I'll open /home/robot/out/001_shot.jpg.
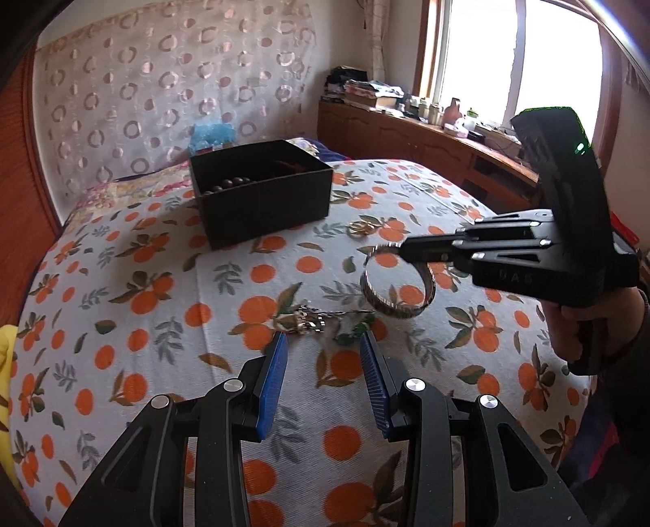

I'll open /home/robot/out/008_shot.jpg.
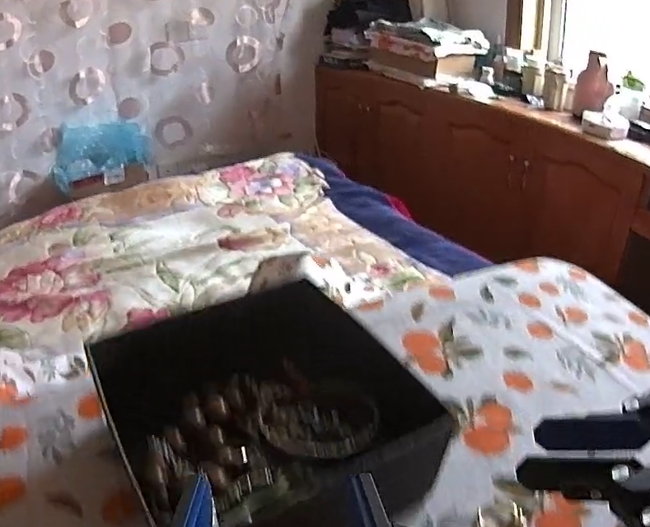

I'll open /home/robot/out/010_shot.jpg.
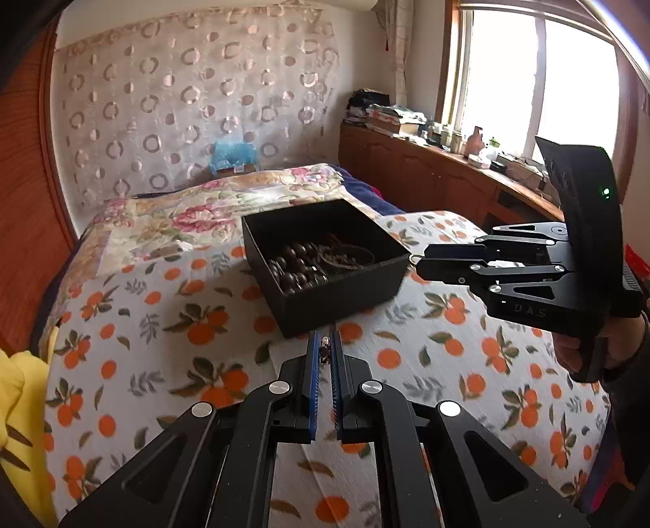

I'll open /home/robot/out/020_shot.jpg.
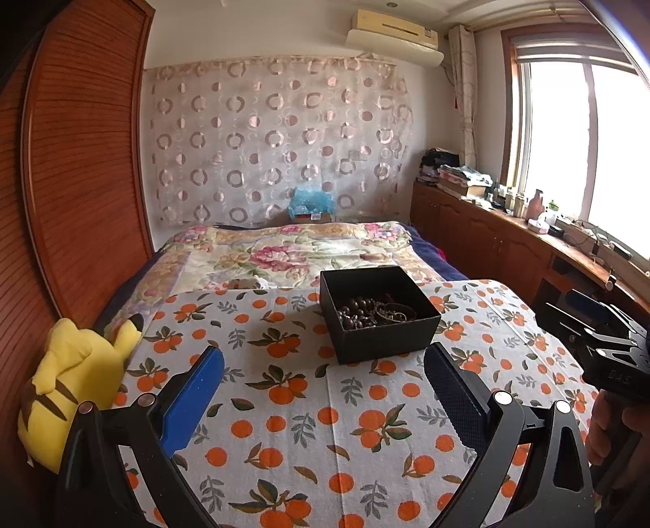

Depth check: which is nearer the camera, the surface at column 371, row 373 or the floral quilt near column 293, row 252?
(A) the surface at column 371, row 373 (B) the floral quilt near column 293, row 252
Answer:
A
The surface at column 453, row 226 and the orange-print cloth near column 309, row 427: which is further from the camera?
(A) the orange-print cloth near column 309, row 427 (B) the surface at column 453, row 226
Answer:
B
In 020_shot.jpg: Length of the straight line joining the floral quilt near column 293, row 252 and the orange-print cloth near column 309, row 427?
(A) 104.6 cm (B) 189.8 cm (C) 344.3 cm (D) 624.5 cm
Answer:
A
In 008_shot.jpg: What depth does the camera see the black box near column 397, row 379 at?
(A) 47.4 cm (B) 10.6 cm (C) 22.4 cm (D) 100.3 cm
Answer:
C
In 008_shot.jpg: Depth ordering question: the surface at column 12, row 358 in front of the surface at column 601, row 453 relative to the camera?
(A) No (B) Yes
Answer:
A
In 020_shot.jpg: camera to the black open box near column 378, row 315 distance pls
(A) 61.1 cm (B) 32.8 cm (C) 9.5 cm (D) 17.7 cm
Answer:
B
